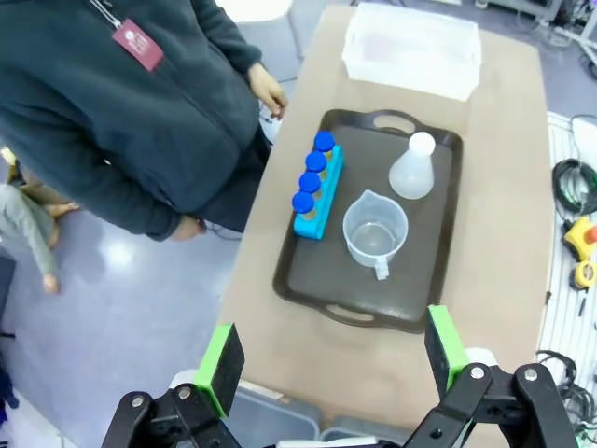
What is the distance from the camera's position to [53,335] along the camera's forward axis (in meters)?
1.691

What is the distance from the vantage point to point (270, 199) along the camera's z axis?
660 mm

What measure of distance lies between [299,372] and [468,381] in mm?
524

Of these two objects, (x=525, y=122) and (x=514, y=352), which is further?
(x=525, y=122)

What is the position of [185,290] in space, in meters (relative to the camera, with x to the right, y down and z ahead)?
(-0.585, 0.309, 1.626)

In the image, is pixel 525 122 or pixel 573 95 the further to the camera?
pixel 573 95

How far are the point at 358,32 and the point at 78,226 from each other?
201.4cm

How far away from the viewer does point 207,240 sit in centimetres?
168.1

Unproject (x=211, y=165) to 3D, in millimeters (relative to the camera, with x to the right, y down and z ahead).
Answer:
(-170, -121, 621)

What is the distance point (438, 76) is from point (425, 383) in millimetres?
585

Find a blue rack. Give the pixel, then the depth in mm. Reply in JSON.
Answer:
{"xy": [314, 205], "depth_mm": 571}

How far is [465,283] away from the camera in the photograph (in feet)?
1.815

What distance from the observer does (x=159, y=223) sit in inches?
26.25

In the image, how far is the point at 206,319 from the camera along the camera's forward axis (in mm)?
1571

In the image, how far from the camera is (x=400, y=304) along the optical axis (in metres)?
0.560

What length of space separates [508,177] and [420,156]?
255 millimetres

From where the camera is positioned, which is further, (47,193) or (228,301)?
(47,193)

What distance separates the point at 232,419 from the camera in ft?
1.797
